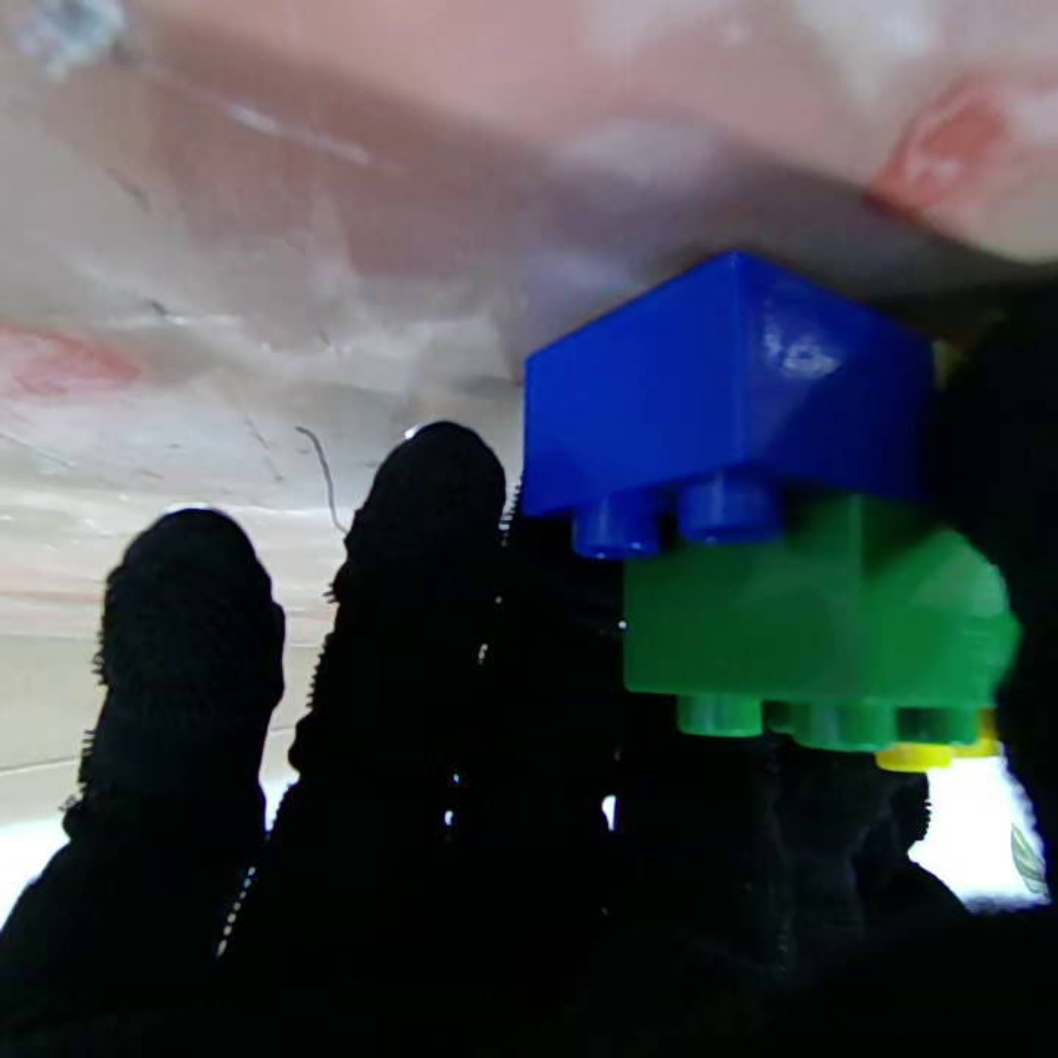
(1) Okay, and how long is the blue brick at (735, 394)? A rough figure will do.
Solution: I'd put the blue brick at (735, 394) at 0.04 m.
(2) i wonder if the blue brick at (735, 394) is wider than 0.01 m
(Y/N)
Solution: Y
(3) At what distance from the camera does the green brick at (841, 622) appear? A rough figure will do.
Solution: It's 0.07 m away.
